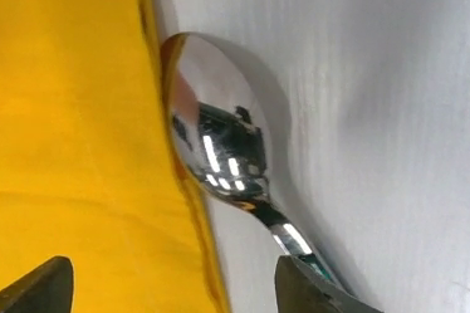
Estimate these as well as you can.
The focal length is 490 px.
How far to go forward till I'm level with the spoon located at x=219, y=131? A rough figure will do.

2 inches

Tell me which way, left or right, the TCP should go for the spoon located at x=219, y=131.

right

